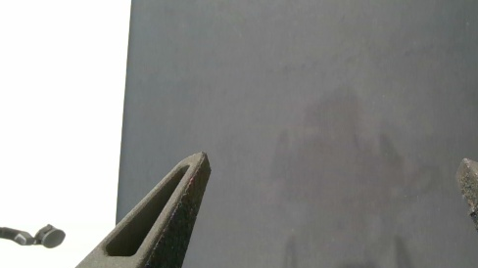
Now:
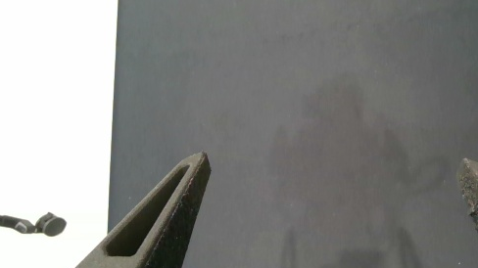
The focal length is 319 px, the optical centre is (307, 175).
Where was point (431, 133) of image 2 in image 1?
[426, 163]
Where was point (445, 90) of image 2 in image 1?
[439, 122]
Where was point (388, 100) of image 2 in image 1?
[385, 130]
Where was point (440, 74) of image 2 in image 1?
[434, 107]
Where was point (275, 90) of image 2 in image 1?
[278, 119]
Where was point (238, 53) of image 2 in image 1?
[243, 82]
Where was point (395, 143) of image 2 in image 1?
[392, 172]
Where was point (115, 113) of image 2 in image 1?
[123, 138]
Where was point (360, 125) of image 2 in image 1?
[359, 154]
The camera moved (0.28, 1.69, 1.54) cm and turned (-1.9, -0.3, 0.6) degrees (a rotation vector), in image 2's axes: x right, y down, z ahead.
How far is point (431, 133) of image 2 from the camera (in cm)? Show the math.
Match in image 1: (426, 163)
Lens distortion: small
With the camera's turn undone = (426, 163) rotated by (1.9, 0.3, -0.6) degrees = (428, 151)
Parallax in y = 151 - 133 = 18 px
Pixels from centre = 151 - 175 = -24 px
Depth = (focal length × move down - pixels from centre × move ahead) / parallax = (319 × 1.69 - (-24) × 1.54) / 18 = (539.11 - (-36.96)) / 18 = 576.07 / 18 = 32.0 cm
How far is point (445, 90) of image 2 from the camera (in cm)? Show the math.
Match in image 1: (439, 122)
Lens distortion: small
With the camera's turn undone = (439, 122) rotated by (1.9, 0.3, -0.6) degrees = (441, 110)
Parallax in y = 110 - 90 = 20 px
Pixels from centre = 110 - 175 = -65 px
Depth = (focal length × move down - pixels from centre × move ahead) / parallax = (319 × 1.69 - (-65) × 1.54) / 20 = (539.11 - (-100.1)) / 20 = 639.21 / 20 = 32.0 cm
